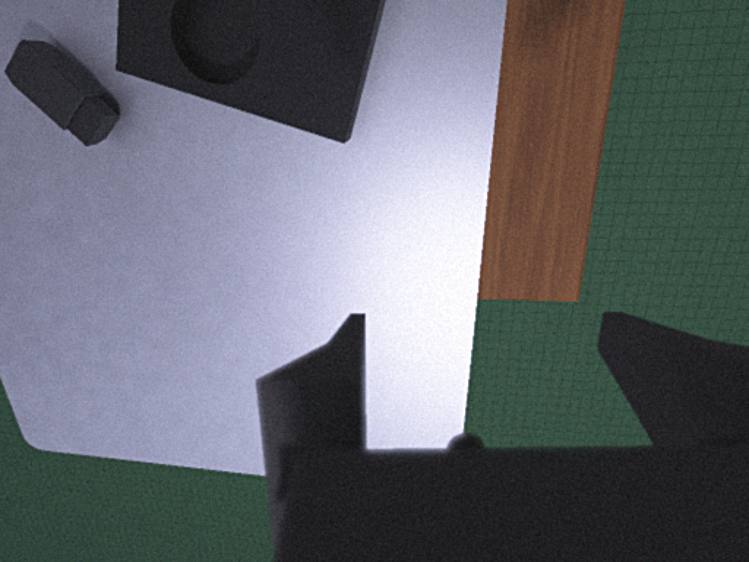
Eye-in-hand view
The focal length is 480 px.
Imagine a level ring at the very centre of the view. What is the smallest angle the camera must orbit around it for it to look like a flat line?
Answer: ~64 deg.
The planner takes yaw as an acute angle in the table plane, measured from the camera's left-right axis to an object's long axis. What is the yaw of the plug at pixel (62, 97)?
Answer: ~45 deg.
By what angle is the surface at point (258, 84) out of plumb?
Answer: ~90 deg.
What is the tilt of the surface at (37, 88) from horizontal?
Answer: ~0 deg.
